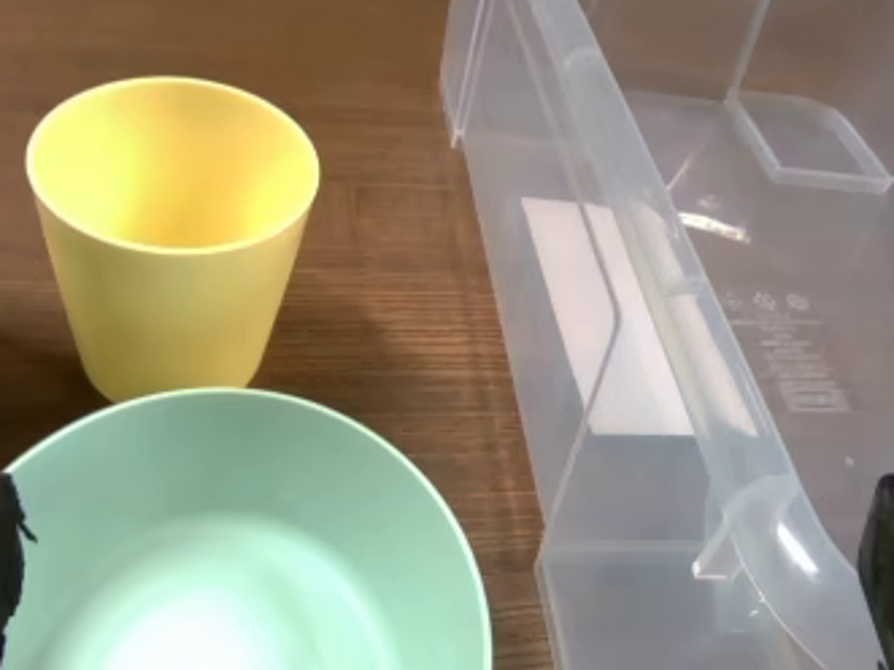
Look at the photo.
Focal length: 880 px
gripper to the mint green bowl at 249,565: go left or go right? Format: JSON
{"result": "left"}

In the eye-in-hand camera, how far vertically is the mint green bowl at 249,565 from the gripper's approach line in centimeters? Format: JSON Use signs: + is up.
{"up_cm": -12.3}

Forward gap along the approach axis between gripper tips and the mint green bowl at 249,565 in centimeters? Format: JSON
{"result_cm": 10.2}

